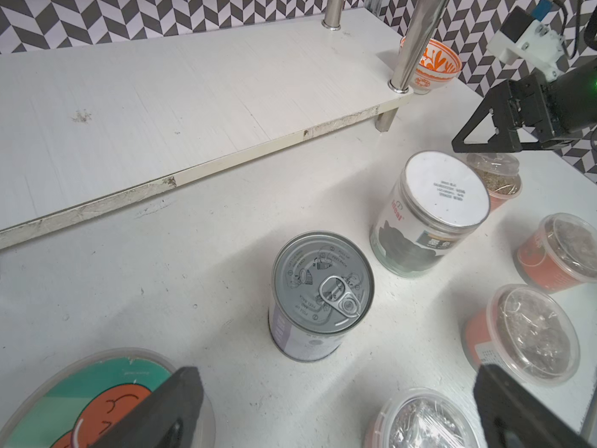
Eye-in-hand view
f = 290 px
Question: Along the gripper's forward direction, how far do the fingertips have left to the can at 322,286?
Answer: 9.5 cm.

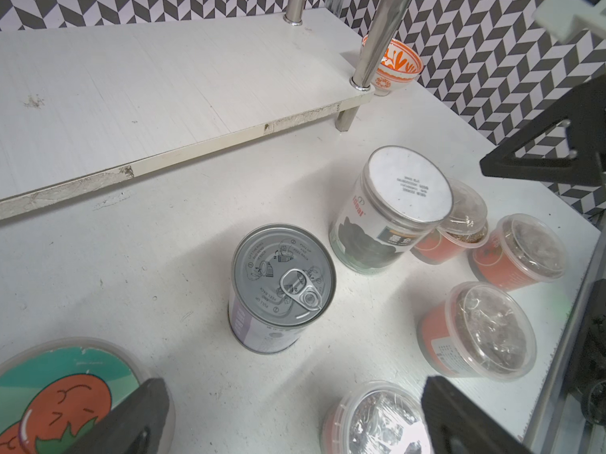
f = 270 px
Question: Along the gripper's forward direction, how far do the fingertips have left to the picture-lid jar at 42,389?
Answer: 1.7 cm.

